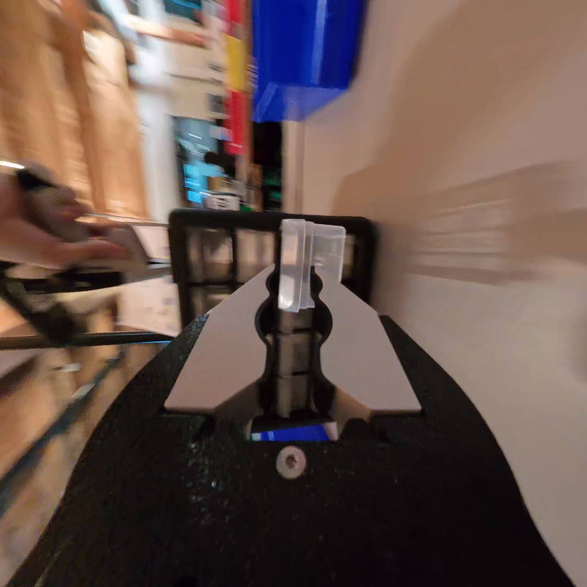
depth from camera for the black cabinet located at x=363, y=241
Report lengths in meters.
0.269
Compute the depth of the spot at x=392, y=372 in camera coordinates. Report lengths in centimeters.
7.4
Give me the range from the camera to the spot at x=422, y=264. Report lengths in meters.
0.210
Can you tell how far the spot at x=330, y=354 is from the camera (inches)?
3.1
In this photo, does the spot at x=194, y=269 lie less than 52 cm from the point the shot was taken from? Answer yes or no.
Yes.
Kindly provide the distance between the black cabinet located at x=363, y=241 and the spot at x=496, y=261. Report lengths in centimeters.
13.3
